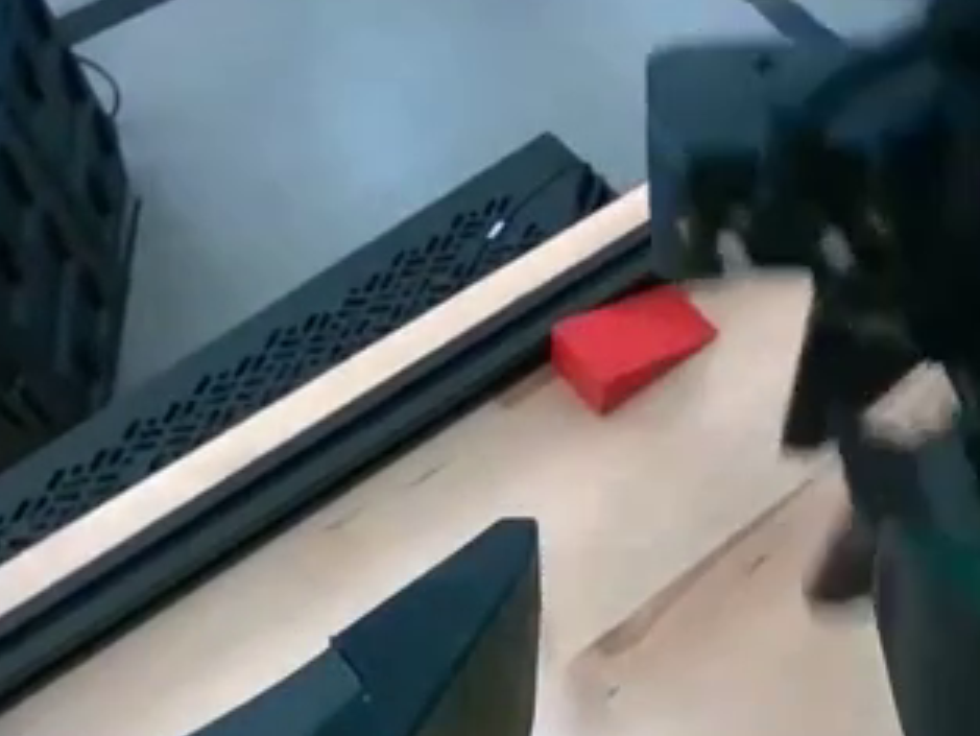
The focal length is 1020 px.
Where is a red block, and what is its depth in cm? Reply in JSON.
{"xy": [634, 339], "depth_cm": 37.4}
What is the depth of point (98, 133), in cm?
135.5
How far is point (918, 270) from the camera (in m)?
0.200
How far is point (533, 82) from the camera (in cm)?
161.4
